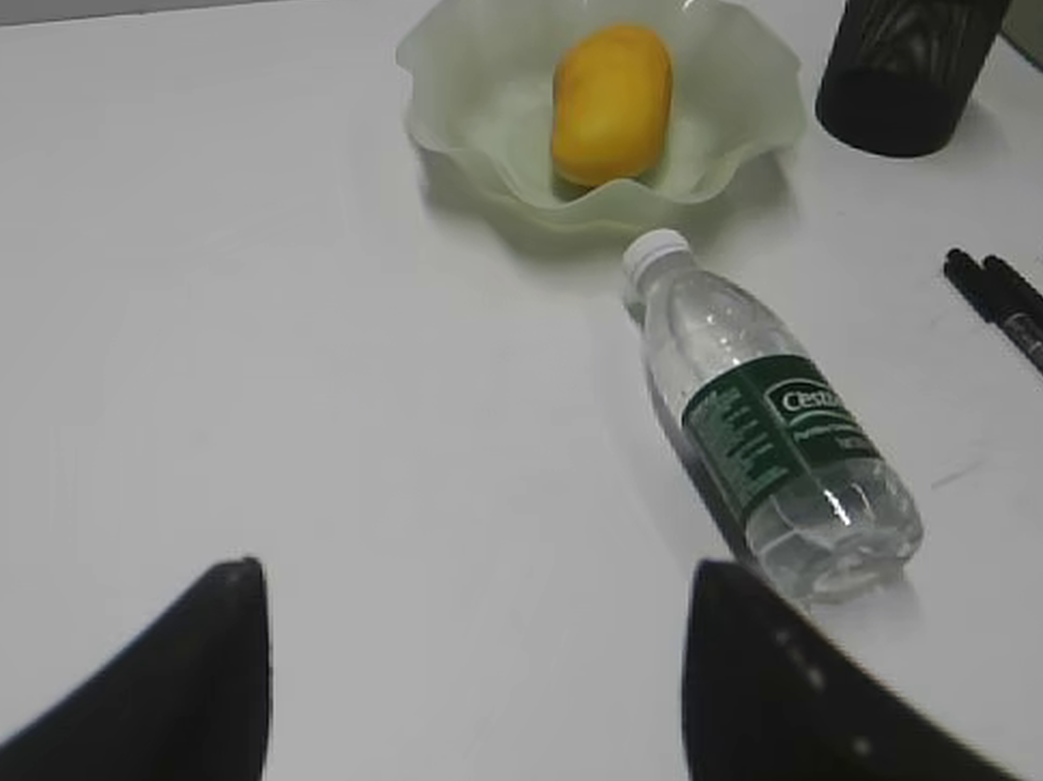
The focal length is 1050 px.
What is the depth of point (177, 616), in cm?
10.2
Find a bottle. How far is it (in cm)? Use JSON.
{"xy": [824, 510], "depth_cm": 36.5}
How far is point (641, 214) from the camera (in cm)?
50.4
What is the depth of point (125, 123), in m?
0.60
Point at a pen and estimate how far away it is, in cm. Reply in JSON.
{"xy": [992, 300], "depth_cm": 50.1}
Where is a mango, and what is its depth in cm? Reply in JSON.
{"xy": [613, 80], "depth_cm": 54.2}
